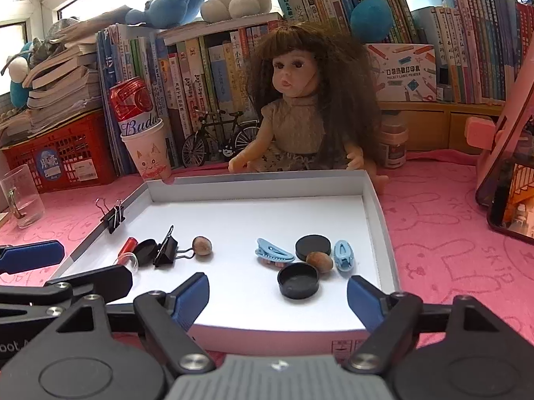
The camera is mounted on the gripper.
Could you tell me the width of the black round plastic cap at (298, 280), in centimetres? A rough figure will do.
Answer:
3 cm.
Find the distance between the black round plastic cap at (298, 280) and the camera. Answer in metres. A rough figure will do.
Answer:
0.24 m.
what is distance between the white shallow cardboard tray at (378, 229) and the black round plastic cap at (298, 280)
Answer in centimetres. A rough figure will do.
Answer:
9 cm.
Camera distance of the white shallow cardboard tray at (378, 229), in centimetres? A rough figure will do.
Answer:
26 cm.
